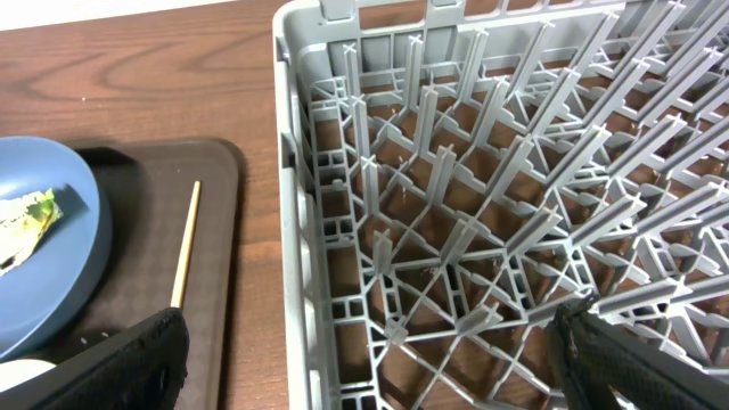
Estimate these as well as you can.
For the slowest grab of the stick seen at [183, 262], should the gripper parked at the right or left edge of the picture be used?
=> right
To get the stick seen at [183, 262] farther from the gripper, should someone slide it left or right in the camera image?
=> left
